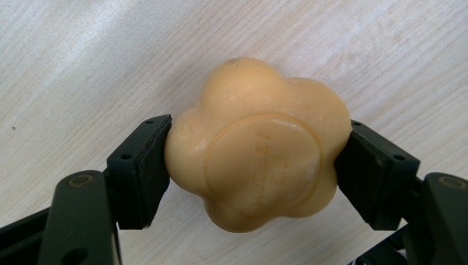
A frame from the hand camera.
Could a parallel gripper set to 3 centimeters close around the flower-shaped soap? Answer in JSON.
=> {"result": false}
